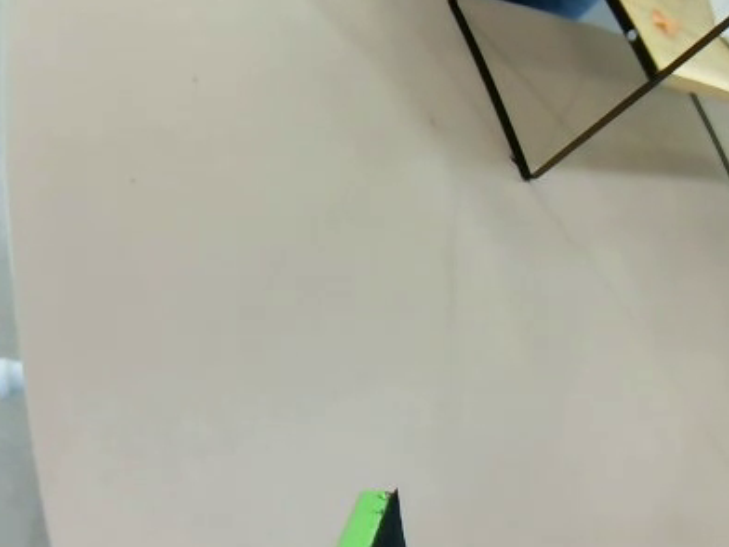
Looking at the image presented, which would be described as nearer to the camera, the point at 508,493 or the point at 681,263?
the point at 508,493

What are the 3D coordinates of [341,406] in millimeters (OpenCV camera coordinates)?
(-15, 89, 445)

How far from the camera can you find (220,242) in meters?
0.450

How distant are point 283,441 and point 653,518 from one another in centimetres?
34.9

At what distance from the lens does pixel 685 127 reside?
0.832 m

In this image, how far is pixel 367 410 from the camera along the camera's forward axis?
1.489 feet

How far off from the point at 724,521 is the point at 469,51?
21.24 inches

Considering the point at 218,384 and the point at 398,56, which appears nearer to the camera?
the point at 218,384

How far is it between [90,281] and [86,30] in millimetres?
207

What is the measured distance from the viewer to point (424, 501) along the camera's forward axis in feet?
1.456

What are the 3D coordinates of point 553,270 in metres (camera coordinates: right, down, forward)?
(0.171, -0.005, 0.594)

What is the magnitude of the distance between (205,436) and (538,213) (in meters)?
0.377

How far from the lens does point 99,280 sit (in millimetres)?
391

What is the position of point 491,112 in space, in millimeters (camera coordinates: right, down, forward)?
(126, -159, 643)

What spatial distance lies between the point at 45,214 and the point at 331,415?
22.8cm

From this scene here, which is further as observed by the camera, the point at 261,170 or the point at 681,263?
the point at 681,263

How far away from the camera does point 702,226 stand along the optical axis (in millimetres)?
750

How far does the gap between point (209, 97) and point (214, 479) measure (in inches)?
11.11

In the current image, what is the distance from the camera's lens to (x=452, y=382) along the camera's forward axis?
0.500 meters

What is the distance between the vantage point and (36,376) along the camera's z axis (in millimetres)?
335

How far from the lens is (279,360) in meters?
0.437
